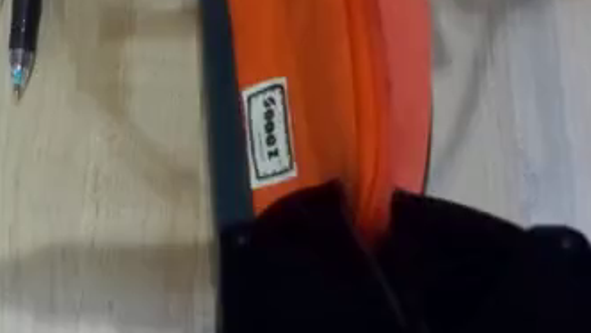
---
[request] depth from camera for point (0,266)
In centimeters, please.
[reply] Around 24.7 centimetres.
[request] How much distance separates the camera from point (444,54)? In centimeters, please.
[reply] Around 29.9 centimetres.
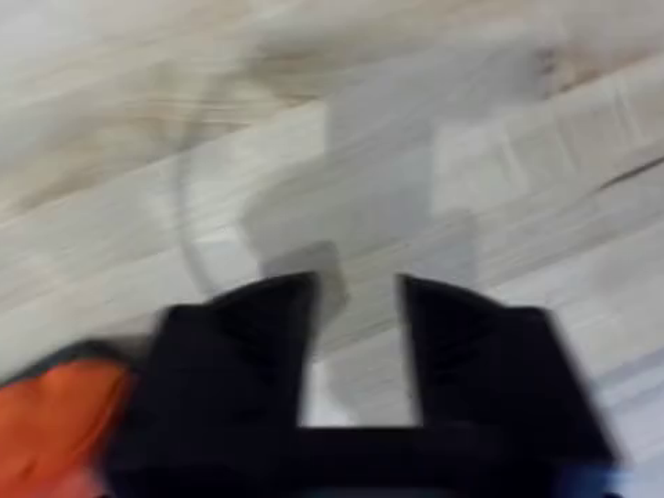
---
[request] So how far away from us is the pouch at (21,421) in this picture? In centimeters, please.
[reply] Around 25.3 centimetres.
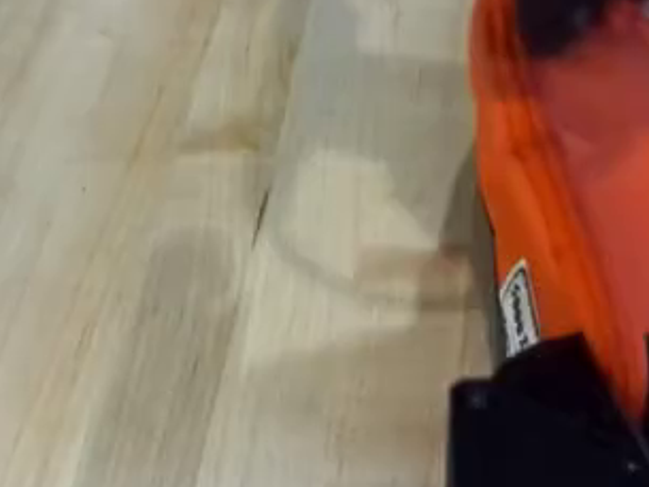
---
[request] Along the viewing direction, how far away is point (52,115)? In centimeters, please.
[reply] Around 39.3 centimetres.
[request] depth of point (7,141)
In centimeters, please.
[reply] Around 38.9 centimetres.
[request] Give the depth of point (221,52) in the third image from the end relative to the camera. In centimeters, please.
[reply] Around 28.1 centimetres.
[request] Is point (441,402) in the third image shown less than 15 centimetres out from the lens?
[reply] Nope.
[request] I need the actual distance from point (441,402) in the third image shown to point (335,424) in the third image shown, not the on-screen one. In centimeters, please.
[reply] Around 4.0 centimetres.
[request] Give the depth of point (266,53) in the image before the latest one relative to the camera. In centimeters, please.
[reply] Around 27.3 centimetres.
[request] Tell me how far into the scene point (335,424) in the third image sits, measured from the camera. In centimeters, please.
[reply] Around 28.5 centimetres.
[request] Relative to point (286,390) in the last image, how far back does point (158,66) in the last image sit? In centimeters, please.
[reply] Around 10.4 centimetres.
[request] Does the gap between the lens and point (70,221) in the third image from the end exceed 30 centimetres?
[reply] Nope.
